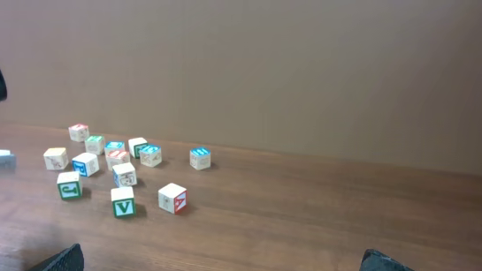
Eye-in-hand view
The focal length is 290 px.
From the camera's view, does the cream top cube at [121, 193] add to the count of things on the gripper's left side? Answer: yes
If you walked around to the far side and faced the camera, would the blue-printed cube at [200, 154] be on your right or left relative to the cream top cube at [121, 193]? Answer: left
